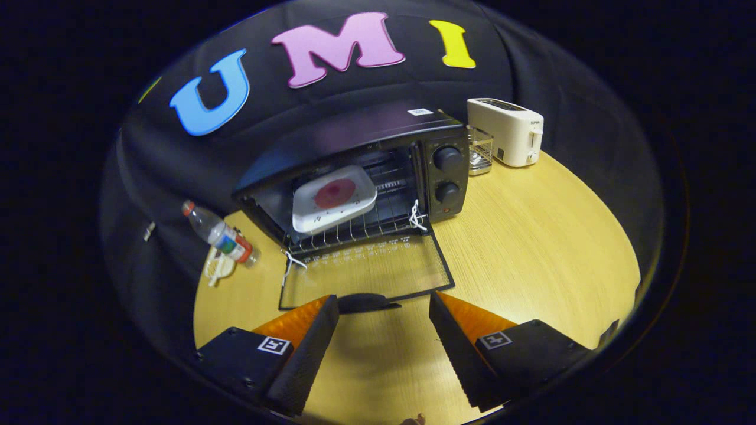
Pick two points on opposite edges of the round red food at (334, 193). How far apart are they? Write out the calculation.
True size ≈ 7.9 cm
Edges: (314, 202), (355, 185)
Size in the image = √((355 - 314)² + (202 - 185)²) = 44 px
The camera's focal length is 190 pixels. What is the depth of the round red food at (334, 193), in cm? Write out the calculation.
Depth = focal length × true size / size in the image = 190 × 7.9 / 44 = 34.1 cm
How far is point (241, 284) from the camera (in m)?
0.306
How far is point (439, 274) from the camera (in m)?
0.257
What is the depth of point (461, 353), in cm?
7.3
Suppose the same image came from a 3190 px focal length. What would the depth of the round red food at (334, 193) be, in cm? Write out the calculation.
Depth = focal length × true size / size in the image = 3190 × 7.9 / 44 = 572.8 cm
